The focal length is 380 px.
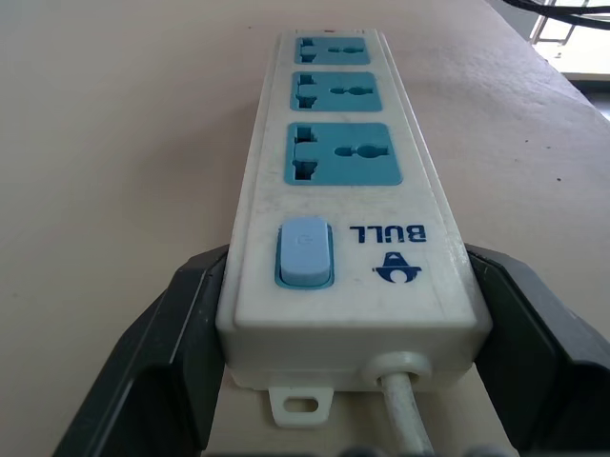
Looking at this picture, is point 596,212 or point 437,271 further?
point 596,212

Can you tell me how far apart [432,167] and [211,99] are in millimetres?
132

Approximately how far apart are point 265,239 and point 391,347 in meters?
0.04

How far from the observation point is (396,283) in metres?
0.08

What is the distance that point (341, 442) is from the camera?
9.1 centimetres

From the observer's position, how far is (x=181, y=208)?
0.14 meters

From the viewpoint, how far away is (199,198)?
145 millimetres

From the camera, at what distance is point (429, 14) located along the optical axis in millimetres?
287

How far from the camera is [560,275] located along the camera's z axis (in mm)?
126

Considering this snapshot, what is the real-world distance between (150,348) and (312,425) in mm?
48

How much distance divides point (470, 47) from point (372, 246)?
0.23 meters

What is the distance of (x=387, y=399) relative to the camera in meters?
0.08

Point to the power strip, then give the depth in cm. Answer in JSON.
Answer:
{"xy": [343, 237], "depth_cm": 8.9}

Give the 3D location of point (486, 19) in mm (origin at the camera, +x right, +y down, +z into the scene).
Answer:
(139, -160, 282)

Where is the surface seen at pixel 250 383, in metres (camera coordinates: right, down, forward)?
(-0.013, 0.037, 0.089)

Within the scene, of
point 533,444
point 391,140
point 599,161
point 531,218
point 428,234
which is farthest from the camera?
point 599,161

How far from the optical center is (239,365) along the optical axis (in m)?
0.08

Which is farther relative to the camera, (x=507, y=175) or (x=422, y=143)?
(x=507, y=175)
